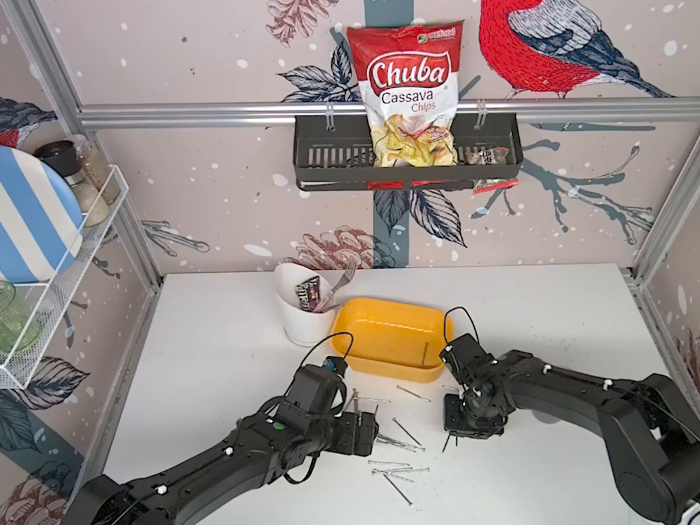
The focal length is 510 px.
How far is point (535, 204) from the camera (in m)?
1.169
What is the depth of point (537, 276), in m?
1.246
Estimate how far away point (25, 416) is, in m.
0.845
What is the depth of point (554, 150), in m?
1.063
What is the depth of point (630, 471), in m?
0.524
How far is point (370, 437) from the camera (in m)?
0.795
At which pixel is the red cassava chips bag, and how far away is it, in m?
(408, 72), 0.814 m
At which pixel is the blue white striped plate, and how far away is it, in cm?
(3, 213), 74.2 cm
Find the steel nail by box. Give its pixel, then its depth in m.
(404, 389), 1.034 m
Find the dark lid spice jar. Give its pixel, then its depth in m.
(63, 155), 0.809 m
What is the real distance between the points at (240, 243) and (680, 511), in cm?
102.3
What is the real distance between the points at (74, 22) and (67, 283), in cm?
44.0
